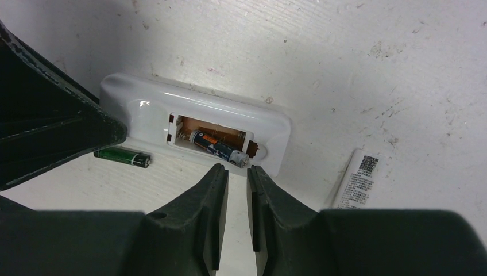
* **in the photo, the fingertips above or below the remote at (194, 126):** Below
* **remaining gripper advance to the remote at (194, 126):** 32 millimetres
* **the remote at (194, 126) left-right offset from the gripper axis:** Left: 29 millimetres
